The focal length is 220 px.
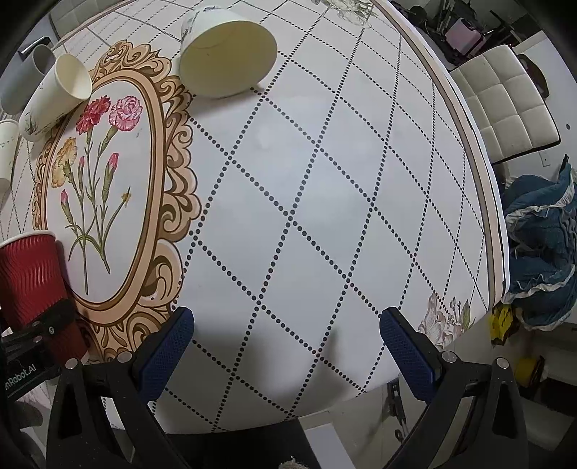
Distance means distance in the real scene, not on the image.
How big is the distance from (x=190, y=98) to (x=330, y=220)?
0.157 metres

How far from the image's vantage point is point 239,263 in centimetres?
15.1

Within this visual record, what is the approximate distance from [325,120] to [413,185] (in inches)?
3.87

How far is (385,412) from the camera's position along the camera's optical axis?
0.982 meters

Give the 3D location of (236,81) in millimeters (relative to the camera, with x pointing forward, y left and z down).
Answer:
(137, 40, -129)

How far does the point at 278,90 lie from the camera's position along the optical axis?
158mm

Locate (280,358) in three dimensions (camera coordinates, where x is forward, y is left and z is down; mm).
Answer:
(154, 5, 86)

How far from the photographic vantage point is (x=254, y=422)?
148 mm

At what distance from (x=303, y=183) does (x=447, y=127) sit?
0.210 metres

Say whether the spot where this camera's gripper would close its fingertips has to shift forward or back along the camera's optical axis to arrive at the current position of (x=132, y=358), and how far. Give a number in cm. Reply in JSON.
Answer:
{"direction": "back", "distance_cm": 6.6}

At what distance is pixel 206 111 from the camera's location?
14.9 cm

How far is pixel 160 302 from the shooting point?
141 mm

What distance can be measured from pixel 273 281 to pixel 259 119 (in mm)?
125

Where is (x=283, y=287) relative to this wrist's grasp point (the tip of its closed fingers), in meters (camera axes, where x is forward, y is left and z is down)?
(0.026, 0.003, -0.007)

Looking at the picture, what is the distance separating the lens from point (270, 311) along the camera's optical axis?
154 mm

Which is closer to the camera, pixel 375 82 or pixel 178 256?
pixel 178 256

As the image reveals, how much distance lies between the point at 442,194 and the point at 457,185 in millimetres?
34

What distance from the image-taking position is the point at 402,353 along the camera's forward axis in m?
0.083

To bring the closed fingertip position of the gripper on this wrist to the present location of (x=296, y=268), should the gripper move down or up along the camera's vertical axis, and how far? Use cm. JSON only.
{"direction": "up", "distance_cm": 2.0}

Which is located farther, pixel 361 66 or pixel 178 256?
pixel 361 66

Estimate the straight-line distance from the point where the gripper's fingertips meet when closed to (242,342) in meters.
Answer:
0.053

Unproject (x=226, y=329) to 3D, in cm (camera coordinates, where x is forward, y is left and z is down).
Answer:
(14.9, 4.4, 6.1)

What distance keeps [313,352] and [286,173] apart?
0.137 metres

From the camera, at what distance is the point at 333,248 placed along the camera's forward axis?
0.162 metres

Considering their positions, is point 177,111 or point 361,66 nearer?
point 177,111
